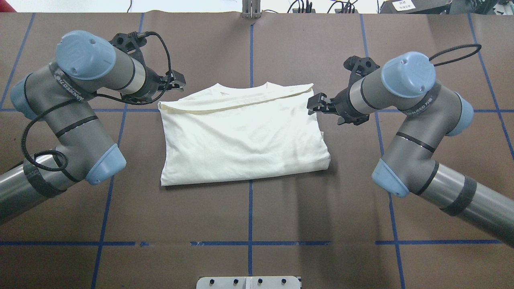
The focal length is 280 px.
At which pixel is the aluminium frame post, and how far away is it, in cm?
(251, 9), 99.1 cm
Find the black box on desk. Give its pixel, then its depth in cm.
(388, 7), 111.8 cm
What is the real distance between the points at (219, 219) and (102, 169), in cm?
36.6
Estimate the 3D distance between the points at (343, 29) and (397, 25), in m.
0.20
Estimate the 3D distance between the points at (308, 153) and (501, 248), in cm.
57.7
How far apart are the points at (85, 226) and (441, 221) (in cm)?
98.4
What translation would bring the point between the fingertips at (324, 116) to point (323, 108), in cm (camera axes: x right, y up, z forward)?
-2.1, 1.2, -7.3
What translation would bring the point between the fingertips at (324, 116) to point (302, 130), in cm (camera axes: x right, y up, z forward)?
-4.9, -3.5, 7.3
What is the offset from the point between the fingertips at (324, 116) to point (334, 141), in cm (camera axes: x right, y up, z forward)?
5.0, -6.7, 8.6
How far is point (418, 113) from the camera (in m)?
0.52
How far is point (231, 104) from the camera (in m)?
0.89
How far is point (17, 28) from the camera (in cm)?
100.2
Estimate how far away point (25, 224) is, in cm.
76.3
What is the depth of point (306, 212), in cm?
78.7
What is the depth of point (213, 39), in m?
0.99
